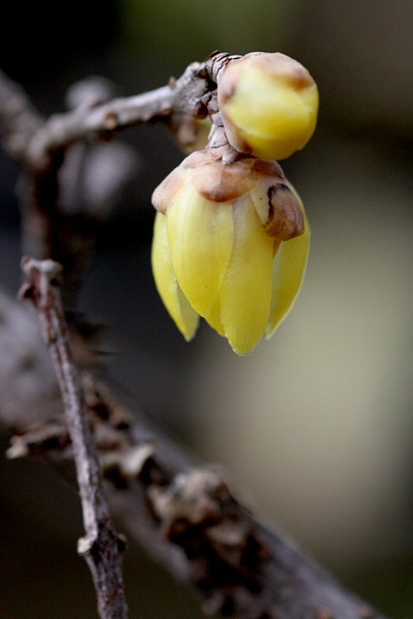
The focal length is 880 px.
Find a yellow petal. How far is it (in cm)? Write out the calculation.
Pixel: (246, 280)
Opposite edges: (242, 354), (250, 199)
Size in the image = sqrt((250 - 242)**2 + (354 - 199)**2) = 155 px
Actual size ~ 1.4 cm
Depth = focal length * actual size / size in the image = 880 * 1.4 / 155 = 7.9 cm
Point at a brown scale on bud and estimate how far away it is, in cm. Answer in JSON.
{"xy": [283, 214], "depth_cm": 7.6}
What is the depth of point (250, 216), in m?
0.076
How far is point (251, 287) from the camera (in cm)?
7.7
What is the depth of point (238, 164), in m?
0.076
